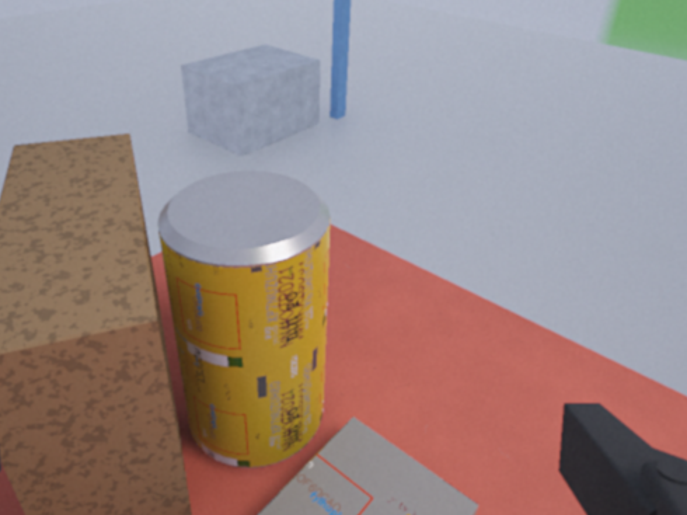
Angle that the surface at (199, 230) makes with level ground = 0 degrees
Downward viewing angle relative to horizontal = 36 degrees
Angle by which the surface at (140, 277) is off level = 1 degree
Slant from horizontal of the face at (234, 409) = 90 degrees
